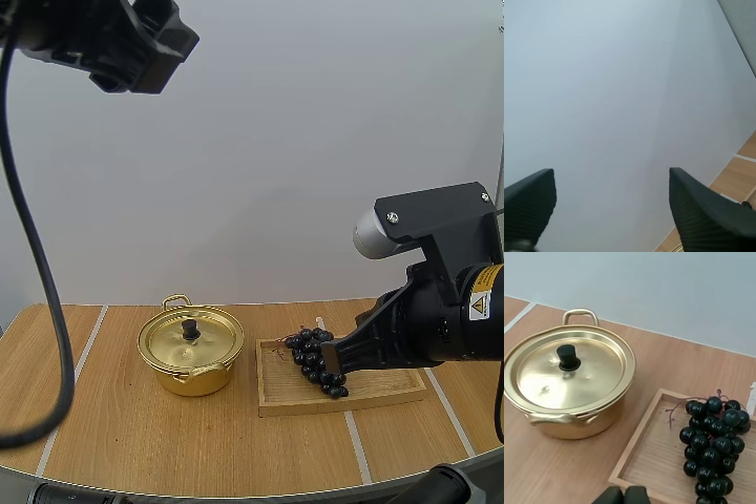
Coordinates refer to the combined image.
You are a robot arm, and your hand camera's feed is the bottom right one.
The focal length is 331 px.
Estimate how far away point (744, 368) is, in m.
0.54
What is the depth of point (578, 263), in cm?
54.6
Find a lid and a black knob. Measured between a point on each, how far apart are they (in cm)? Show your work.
Lid: pixel (545, 378), depth ≈ 40.9 cm
Black knob: pixel (567, 358), depth ≈ 40.4 cm
Difference in the image plane ≈ 3.7 cm
Depth difference = 40.9 − 40.4 = 0.5 cm
Total distance = √(difference in the image plane² + depth difference²) = √(3.7² + 0.5²) = 3.7 cm
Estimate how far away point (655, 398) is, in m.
0.46
